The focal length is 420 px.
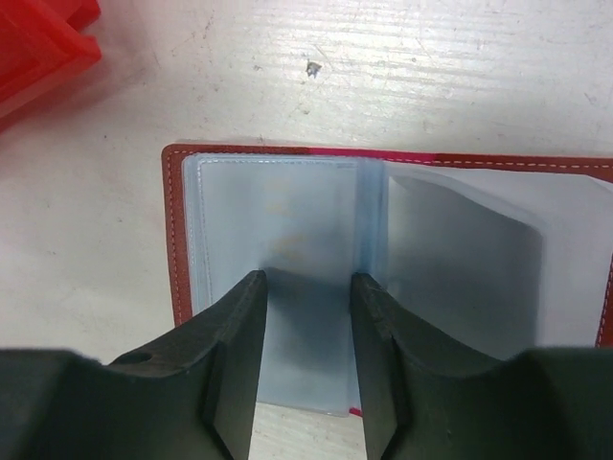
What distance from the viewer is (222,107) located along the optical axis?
154 mm

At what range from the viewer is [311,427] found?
0.581 feet

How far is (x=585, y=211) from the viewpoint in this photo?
0.408 ft

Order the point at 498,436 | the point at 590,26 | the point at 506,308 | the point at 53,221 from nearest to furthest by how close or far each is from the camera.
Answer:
the point at 498,436
the point at 590,26
the point at 506,308
the point at 53,221

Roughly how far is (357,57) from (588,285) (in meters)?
0.10

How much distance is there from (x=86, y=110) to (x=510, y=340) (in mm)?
186

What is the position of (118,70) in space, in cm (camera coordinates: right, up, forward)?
(-7.4, 6.3, 16.4)

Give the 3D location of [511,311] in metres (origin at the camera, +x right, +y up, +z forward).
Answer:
(0.069, -0.028, 0.138)

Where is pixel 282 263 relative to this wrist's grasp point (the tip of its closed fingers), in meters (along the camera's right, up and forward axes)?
(-0.010, 0.006, 0.006)

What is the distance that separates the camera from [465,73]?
4.97 inches

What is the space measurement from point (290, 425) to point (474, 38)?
164 mm

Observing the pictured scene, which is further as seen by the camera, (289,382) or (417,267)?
(289,382)

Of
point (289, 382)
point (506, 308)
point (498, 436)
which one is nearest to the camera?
point (498, 436)

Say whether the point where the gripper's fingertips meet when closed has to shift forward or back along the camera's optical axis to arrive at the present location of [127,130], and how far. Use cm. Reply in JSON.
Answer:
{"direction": "forward", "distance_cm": 2.0}

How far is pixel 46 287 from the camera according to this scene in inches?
8.13

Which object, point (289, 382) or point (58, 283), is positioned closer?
point (289, 382)

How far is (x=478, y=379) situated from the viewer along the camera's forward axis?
42 millimetres

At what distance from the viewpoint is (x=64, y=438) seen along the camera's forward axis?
3.5 centimetres

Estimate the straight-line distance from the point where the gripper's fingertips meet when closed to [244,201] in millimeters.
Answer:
37

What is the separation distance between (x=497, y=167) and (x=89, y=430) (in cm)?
12.8

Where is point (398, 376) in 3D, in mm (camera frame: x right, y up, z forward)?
(16, -25, 69)

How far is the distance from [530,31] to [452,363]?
0.10 meters

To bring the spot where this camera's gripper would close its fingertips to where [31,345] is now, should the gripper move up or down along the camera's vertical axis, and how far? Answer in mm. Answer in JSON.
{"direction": "down", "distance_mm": 43}

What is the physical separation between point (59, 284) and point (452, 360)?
19.7 cm

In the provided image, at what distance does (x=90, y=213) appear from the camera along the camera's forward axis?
0.19 metres

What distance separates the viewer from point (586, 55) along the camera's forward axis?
4.54 inches

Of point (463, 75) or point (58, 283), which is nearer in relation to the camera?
point (463, 75)
